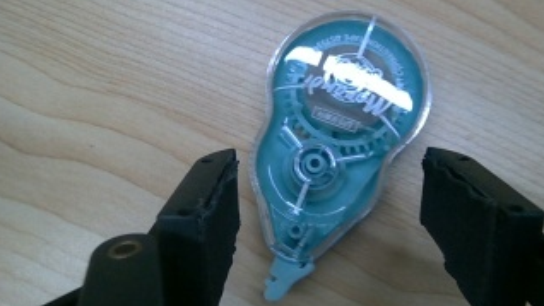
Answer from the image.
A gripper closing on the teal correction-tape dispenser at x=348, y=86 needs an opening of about 0.04 metres.
